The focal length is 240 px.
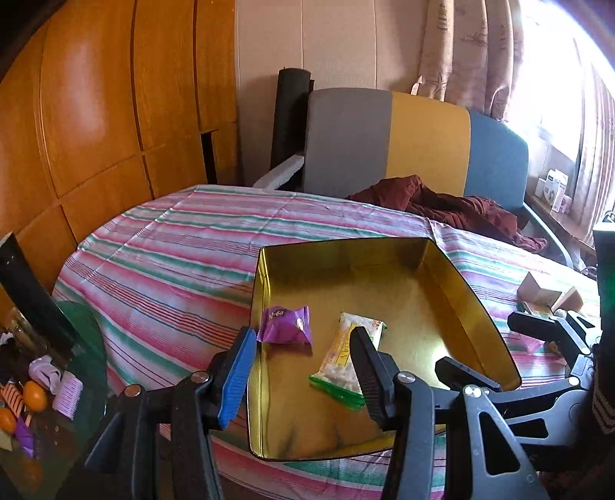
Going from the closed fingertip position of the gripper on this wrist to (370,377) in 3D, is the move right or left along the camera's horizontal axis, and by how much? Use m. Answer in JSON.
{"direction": "right", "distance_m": 0.028}

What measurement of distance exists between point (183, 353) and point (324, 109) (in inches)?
42.47

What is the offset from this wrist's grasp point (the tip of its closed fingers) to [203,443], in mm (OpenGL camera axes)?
(-27, -14, 82)

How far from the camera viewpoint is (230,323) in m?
0.298

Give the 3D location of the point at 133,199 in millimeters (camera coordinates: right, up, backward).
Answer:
(-626, 257, -691)

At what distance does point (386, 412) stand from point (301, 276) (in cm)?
30.3

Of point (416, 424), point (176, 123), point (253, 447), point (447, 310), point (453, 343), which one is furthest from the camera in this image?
point (176, 123)

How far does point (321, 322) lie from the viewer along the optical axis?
0.297m

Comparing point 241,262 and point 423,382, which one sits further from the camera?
point 241,262

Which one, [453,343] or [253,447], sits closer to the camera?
[253,447]

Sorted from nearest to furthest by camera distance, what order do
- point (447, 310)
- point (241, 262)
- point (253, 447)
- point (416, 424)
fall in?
1. point (416, 424)
2. point (253, 447)
3. point (447, 310)
4. point (241, 262)

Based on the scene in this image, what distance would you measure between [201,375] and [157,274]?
0.375 metres

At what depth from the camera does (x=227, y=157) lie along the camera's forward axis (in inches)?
47.41

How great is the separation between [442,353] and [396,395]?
0.233 metres

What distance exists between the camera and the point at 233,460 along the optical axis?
16.6cm

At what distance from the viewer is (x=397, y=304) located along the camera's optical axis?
0.315m

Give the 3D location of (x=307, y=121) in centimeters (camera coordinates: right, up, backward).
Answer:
(2.6, 68.1, -94.9)

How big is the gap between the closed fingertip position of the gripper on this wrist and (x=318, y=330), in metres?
0.164

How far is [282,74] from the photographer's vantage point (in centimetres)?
91.0

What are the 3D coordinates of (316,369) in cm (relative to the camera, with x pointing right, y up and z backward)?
(1.6, -11.1, -24.7)

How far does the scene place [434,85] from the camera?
77.9 cm

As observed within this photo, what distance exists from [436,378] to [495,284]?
0.845 feet

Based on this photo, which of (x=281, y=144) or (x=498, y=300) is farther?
(x=281, y=144)

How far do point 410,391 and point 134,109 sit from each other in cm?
101.2

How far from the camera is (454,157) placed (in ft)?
2.614

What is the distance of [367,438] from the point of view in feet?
0.593

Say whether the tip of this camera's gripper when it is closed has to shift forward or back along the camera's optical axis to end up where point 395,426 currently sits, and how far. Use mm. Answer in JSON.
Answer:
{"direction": "back", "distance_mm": 67}
